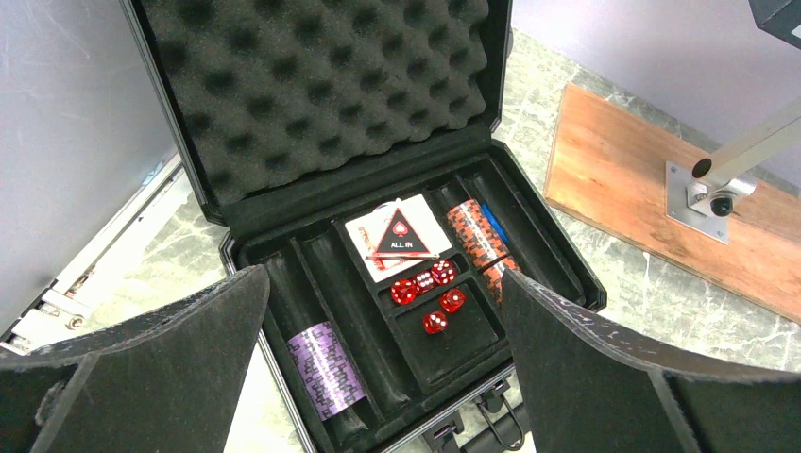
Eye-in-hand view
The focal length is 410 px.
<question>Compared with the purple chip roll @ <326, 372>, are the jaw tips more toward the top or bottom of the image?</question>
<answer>Top</answer>
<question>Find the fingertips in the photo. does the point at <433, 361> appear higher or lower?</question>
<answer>Lower</answer>
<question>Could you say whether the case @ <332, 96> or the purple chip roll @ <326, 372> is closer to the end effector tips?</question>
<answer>The purple chip roll</answer>
